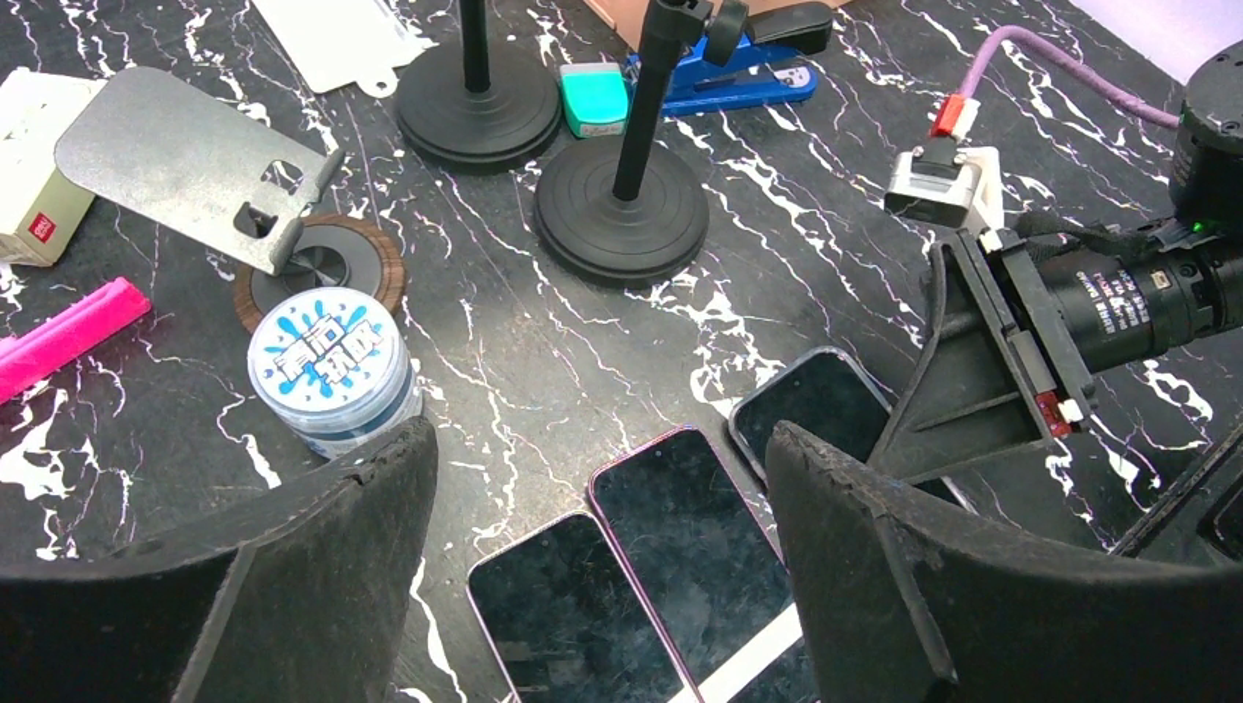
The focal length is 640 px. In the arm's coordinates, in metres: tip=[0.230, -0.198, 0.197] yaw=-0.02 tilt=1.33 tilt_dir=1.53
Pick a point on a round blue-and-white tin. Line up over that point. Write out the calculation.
Round blue-and-white tin: at (330, 365)
Going straight down, the gripper lands at: (560, 552)
Error right in the picture ≈ -0.105 m
Error up in the picture ≈ 0.066 m
Picture right, in the arm's axes = (cos(yaw), sin(yaw)) = (cos(-0.02), sin(-0.02)) = (1.000, -0.020)
Picture up, in the arm's axes = (-sin(yaw), cos(yaw)) = (0.020, 1.000)
Move = error right × picture right + error up × picture up = -0.105 × (1.000, -0.020) + 0.066 × (0.020, 1.000) = (-0.104, 0.068) m
Goal = tip + move = (0.230, -0.198) + (-0.104, 0.068) = (0.126, -0.130) m
Distance to move = √((-0.104)² + 0.068²) = 0.124 m
Lined up before the move (within 0.02 m)? 0.124 ≥ 0.02, so no
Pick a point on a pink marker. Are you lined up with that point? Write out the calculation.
Pink marker: at (115, 306)
Going straight down, the gripper lands at: (560, 552)
Error right in the picture ≈ -0.239 m
Error up in the picture ≈ 0.116 m
Picture right, in the arm's axes = (cos(yaw), sin(yaw)) = (cos(-0.02), sin(-0.02)) = (1.000, -0.020)
Picture up, in the arm's axes = (-sin(yaw), cos(yaw)) = (0.020, 1.000)
Move = error right × picture right + error up × picture up = -0.239 × (1.000, -0.020) + 0.116 × (0.020, 1.000) = (-0.237, 0.121) m
Goal = tip + move = (0.230, -0.198) + (-0.237, 0.121) = (-0.007, -0.077) m
Distance to move = √((-0.237)² + 0.121²) = 0.266 m
Lined up (within 0.02 m)? 0.266 ≥ 0.02, so no
